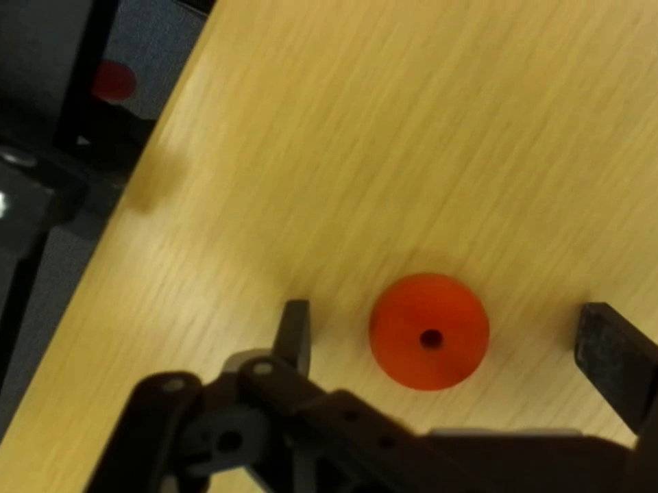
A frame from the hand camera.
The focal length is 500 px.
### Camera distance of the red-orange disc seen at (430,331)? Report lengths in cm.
15.6 cm

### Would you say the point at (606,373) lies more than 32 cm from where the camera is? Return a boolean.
false

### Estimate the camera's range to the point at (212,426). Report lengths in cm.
11.1 cm

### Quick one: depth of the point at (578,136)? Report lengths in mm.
145 mm

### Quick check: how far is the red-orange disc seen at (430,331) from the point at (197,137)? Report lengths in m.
0.093 m

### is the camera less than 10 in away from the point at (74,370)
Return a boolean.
true

